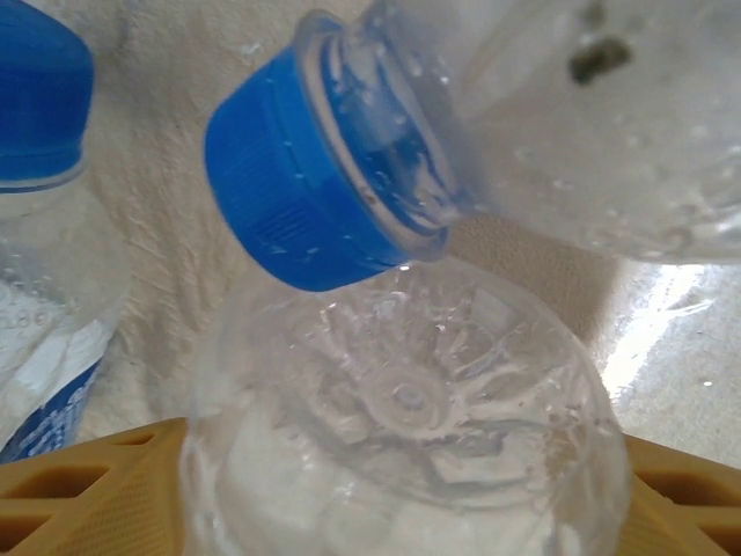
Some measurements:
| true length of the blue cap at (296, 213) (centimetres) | 2.6 |
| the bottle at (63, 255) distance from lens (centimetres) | 8.3 |
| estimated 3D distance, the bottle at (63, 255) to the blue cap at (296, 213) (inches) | 2.4 |
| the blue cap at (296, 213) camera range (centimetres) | 4.8 |
